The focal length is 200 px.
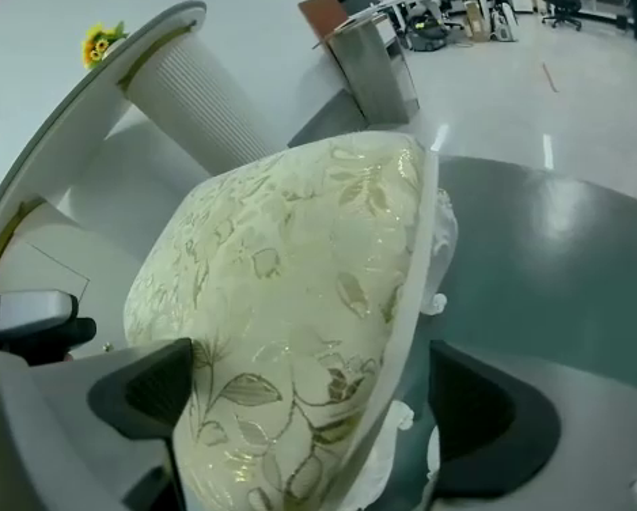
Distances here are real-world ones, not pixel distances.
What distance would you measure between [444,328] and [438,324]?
1.6 cm

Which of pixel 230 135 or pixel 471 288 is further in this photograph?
pixel 230 135

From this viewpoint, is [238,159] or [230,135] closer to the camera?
[230,135]

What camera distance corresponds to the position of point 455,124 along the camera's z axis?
1013mm

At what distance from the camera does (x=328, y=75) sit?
1103 mm

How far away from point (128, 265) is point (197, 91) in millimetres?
536

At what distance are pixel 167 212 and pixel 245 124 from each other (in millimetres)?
568

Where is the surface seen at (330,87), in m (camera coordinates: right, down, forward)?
(0.101, -1.158, 1.157)

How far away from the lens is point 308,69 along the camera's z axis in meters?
0.995

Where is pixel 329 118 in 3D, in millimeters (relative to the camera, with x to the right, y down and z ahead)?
(84, -917, 1208)

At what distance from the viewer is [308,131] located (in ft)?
3.761

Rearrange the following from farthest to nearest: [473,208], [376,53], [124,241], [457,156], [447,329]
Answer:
[376,53]
[124,241]
[457,156]
[473,208]
[447,329]

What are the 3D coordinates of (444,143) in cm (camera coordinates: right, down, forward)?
(74.7, -63.6, 99.3)

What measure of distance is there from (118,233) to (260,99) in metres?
0.948

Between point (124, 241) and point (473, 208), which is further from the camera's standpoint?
point (124, 241)

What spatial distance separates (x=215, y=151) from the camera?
523mm

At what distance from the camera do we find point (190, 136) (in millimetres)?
468

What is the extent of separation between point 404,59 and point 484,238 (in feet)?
4.470

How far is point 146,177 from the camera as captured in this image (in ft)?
2.155

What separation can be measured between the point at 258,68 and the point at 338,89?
655 millimetres

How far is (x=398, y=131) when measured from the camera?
1231 millimetres

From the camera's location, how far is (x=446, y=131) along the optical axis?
1.026m

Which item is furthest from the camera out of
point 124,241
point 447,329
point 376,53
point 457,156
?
point 376,53
